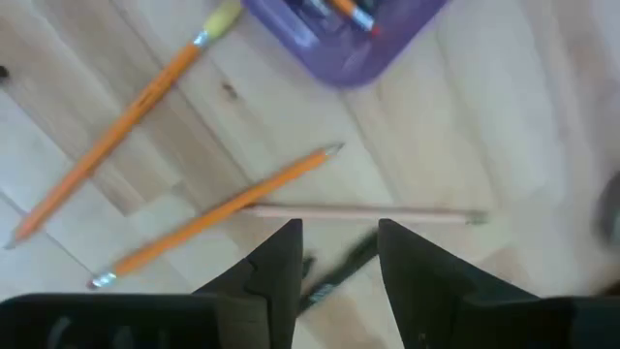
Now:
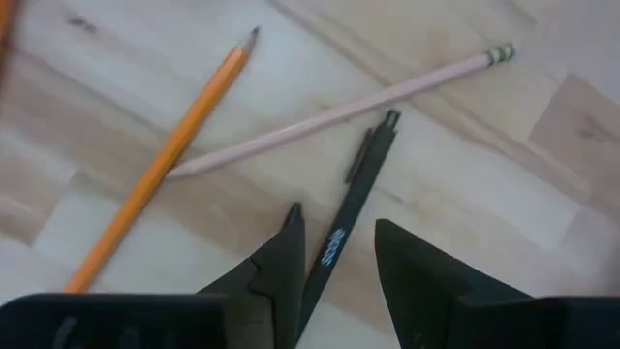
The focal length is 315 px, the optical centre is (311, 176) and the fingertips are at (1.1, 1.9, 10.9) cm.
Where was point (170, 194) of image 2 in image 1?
[237, 221]
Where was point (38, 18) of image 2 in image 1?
[202, 75]
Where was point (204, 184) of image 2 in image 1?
[262, 224]
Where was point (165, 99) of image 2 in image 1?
[262, 161]
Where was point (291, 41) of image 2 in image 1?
[359, 159]
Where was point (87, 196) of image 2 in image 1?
[179, 199]
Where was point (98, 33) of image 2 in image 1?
[238, 100]
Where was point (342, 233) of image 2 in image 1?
[330, 286]
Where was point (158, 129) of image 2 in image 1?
[248, 179]
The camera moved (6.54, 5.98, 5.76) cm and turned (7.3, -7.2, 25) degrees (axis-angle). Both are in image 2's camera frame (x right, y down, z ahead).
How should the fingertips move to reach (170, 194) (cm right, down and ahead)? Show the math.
Same point in image 1: (237, 221)
Lens distortion: small
Corrected for the turn = (237, 221) rotated by (-7.3, 7.2, -25) degrees = (310, 280)
Parallax in x = 310 - 170 = 140 px
Pixels from centre = 310 - 311 = -1 px
Depth = (focal length × move right - pixels from centre × move ahead) / parallax = (315 × 6.54 - (-1) × 5.76) / 140 = (2060.1 - (-5.76)) / 140 = 2065.86 / 140 = 14.8 cm
Right of the camera = (x - centre x) × depth / focal length = (170 - 311) × 14.8 / 315 = -6.6 cm
Down from the camera = (y - centre y) × depth / focal length = (194 - 176) × 14.8 / 315 = 0.8 cm
From the fingertips = (right, down, depth) - fingertips = (-6.6, 0.8, 14.8) - (1.1, 1.9, 10.9) = (-7.7, -1.1, 3.9) cm
Between the fingers? no
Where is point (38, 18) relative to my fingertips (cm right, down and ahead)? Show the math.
Same point in image 1: (202, 75)
Lens distortion: small
Corrected for the turn = (202, 75) rotated by (-7.3, 7.2, -25) degrees = (224, 163)
Parallax in x = 224 - 38 = 186 px
Pixels from centre = 224 - 311 = -87 px
Depth = (focal length × move right - pixels from centre × move ahead) / parallax = (315 × 6.54 - (-87) × 5.76) / 186 = (2060.1 - (-501.12)) / 186 = 2561.22 / 186 = 13.8 cm
Right of the camera ≈ -12.1 cm
Down from the camera ≈ -7.0 cm
From the fingertips = (right, down, depth) - fingertips = (-12.1, -7.0, 13.8) - (1.1, 1.9, 10.9) = (-13.2, -8.9, 2.9) cm
Between the fingers? no
